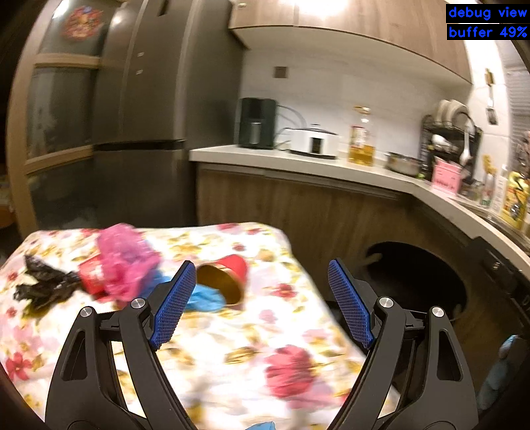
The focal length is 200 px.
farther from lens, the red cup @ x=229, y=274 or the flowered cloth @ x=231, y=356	The red cup
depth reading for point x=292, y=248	90.5 cm
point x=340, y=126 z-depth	116.4 cm
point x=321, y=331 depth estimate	23.7 cm
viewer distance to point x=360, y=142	97.1 cm
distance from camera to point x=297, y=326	25.0 cm
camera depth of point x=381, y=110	105.6 cm
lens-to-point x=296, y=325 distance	25.1 cm
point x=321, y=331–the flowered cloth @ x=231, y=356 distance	12.8 cm
